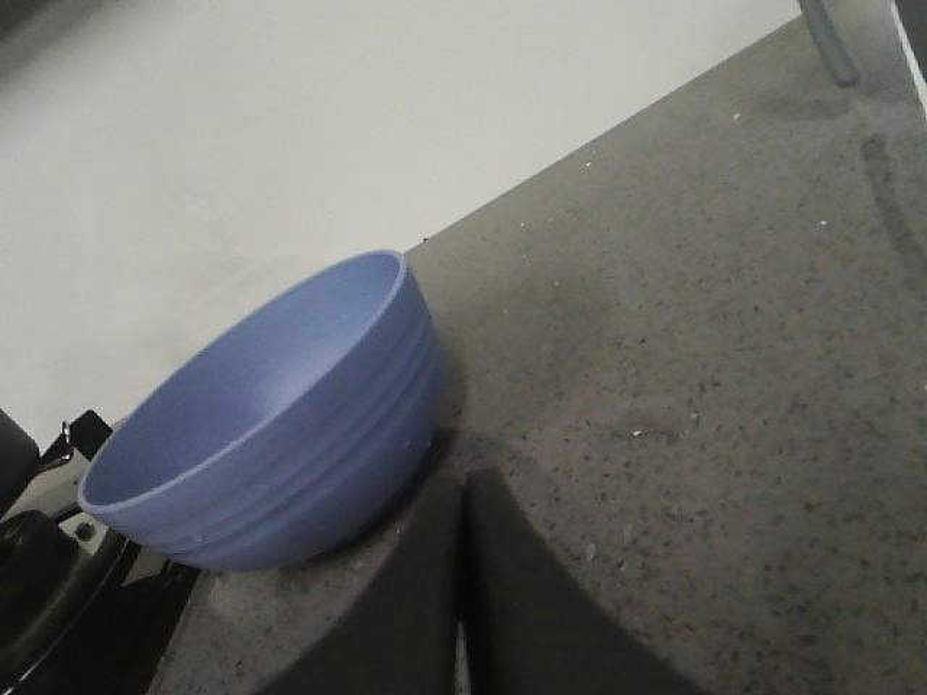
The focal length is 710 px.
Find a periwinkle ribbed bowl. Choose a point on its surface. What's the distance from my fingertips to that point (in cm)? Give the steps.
Where the fingertips would meet: pixel (473, 524), depth ≈ 11.7 cm
Periwinkle ribbed bowl: pixel (284, 437), depth ≈ 21.0 cm
Forward = object depth - fingertip depth = 21.0 - 11.7 = 9.3 cm
Right of the fingertips ≈ -5.5 cm
Down from the fingertips ≈ -0.1 cm
Distance = sqrt(forward^2 + right^2 + down^2) = sqrt(9.3^2 + (-5.5)^2 + (-0.1)^2) = 10.8 cm
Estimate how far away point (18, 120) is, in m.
0.530
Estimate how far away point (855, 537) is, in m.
0.160
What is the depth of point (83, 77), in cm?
51.9
